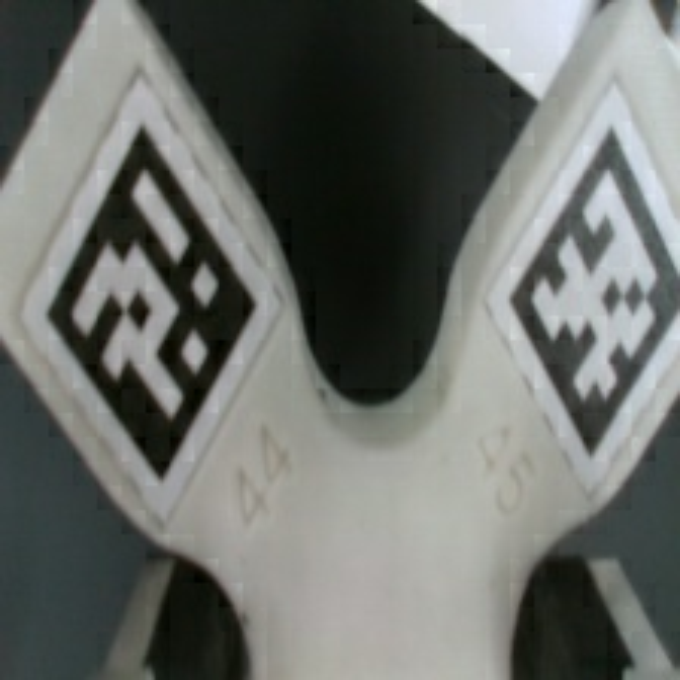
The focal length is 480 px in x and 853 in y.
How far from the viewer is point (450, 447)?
0.237 feet

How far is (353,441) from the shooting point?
71mm

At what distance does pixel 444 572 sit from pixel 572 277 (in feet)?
0.103

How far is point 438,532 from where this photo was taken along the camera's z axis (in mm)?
74

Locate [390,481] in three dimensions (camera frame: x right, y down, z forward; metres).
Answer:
(0.007, 0.013, 0.073)

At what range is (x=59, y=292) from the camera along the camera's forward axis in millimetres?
65

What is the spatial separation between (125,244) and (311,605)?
0.133 ft

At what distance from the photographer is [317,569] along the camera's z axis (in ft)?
0.243

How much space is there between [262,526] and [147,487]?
0.017 m

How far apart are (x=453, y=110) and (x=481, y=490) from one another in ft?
0.235

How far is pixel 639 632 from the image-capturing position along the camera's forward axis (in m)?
0.070

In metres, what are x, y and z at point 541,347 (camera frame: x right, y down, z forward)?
(0.029, 0.001, 0.070)

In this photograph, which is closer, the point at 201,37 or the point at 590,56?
the point at 590,56

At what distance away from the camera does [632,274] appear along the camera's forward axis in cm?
6.9

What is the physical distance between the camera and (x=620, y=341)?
7.0 centimetres

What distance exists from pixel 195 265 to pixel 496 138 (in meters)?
0.091

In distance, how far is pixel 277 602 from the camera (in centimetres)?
7.5

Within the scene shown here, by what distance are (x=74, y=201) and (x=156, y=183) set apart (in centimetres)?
1.1

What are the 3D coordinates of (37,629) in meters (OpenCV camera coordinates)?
(-0.083, 0.045, 0.130)
